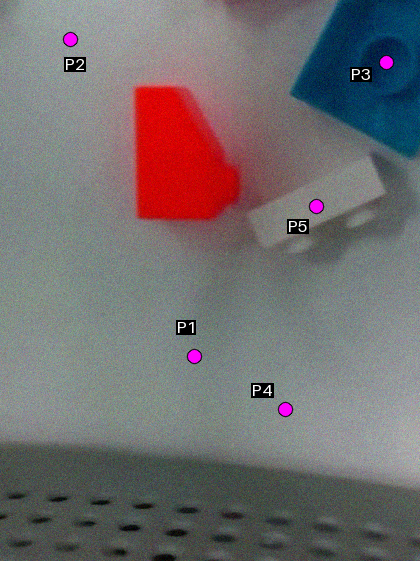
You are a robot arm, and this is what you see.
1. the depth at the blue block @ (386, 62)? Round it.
19cm.
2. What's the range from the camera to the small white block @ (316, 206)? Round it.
20cm.
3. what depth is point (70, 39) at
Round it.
22cm.
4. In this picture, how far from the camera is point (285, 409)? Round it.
22cm.
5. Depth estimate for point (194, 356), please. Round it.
23cm.
